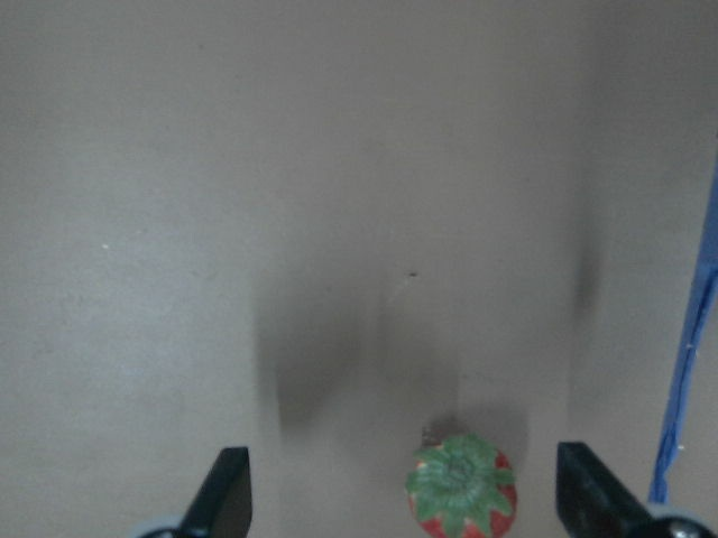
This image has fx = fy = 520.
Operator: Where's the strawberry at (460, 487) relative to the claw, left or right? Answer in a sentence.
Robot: For the strawberry at (460, 487), it's right.
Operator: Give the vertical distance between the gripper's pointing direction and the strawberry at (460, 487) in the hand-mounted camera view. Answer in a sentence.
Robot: Offset is 0.1 inches down.
